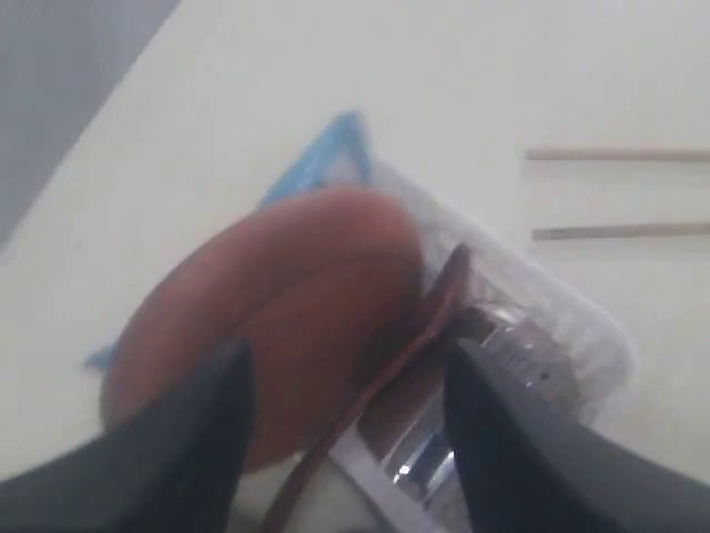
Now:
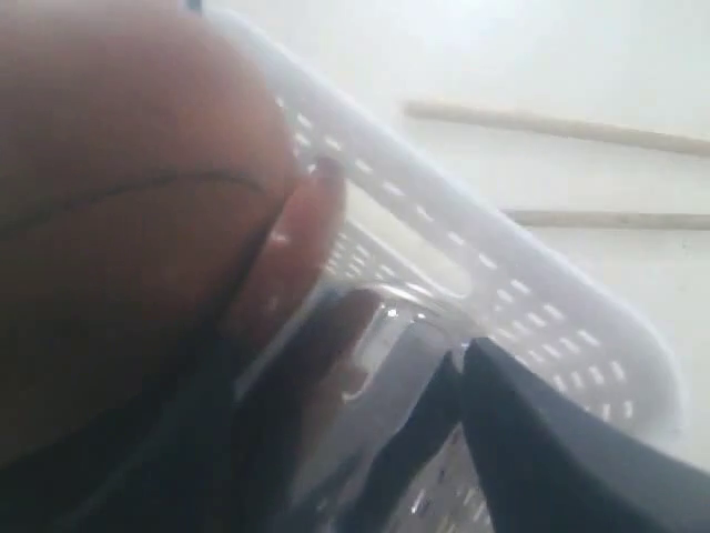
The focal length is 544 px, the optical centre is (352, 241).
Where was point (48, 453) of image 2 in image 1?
on the gripper
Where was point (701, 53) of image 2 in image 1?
out of view
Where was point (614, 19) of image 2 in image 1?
out of view
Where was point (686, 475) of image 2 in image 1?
on the gripper
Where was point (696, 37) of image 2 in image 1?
out of view
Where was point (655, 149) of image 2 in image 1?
out of view
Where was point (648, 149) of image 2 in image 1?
out of view
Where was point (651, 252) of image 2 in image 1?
out of view
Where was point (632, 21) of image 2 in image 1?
out of view
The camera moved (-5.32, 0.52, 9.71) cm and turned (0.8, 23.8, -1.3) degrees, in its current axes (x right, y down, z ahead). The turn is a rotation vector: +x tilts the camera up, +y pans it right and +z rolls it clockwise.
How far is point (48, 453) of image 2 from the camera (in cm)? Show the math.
In image 1: it moves with the camera, so can't triangulate
Depth by eye: about 7.1 cm
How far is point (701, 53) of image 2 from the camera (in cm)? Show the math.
In image 1: out of view, so can't triangulate
Depth by eye: about 29.2 cm
